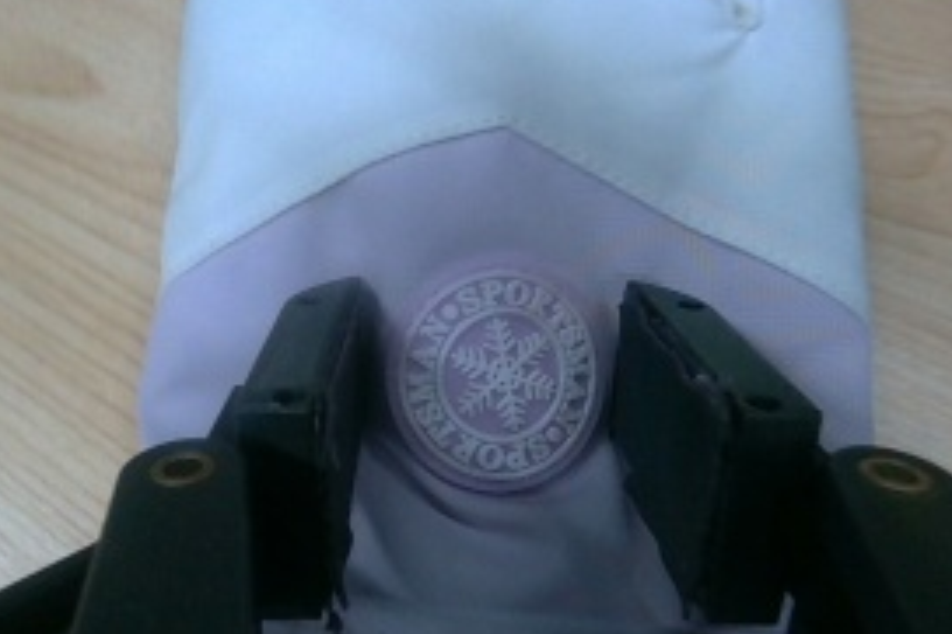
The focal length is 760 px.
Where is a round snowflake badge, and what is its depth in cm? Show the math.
Position in the image: (498, 376)
Edge pixels: (498, 271), (498, 488)
Size in the image = 488 − 271 = 217 px
Physical size ≈ 2.6 cm
Depth = focal length × physical size / size in the image = 760 × 2.6 / 217 = 9.1 cm
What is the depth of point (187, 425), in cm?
9.7
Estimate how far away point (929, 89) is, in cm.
14.3
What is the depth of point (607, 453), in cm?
9.4
